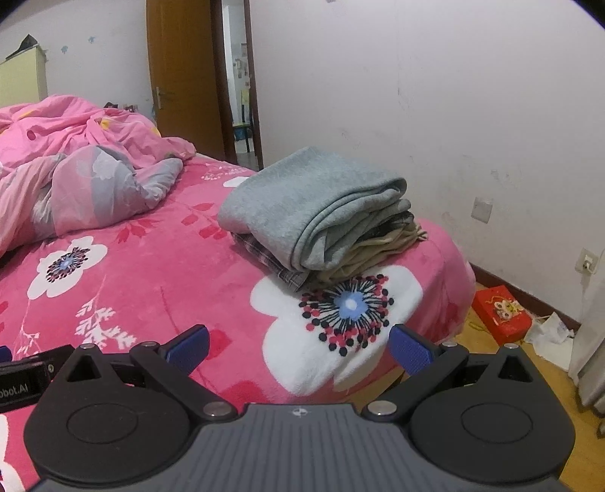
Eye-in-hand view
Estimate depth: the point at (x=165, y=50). about 164.6 centimetres
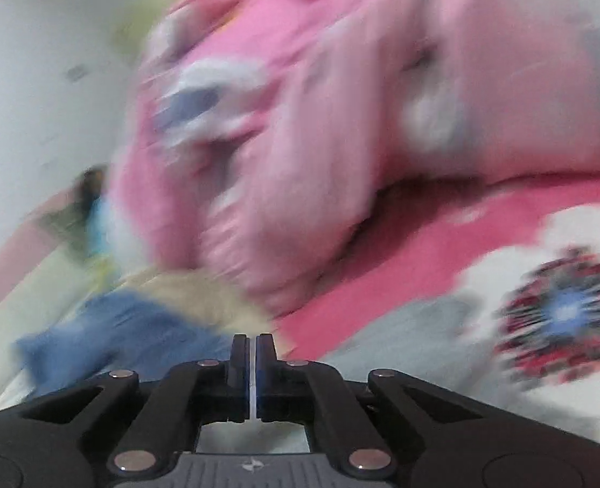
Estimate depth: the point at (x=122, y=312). about 58.3 centimetres
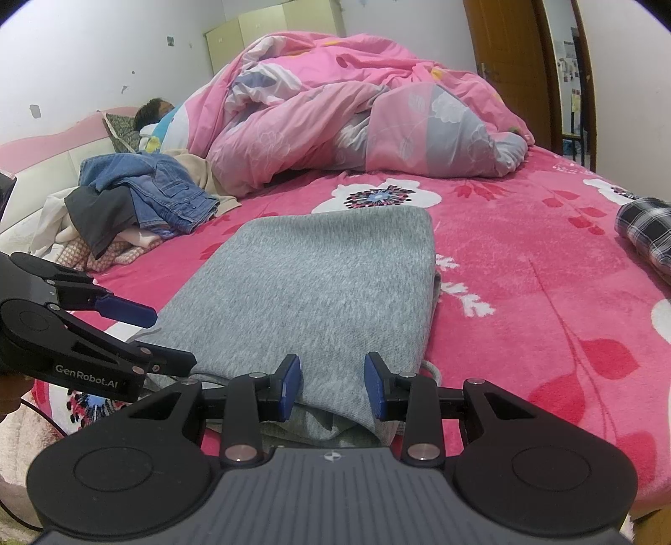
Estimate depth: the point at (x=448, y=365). about 19.9 centimetres
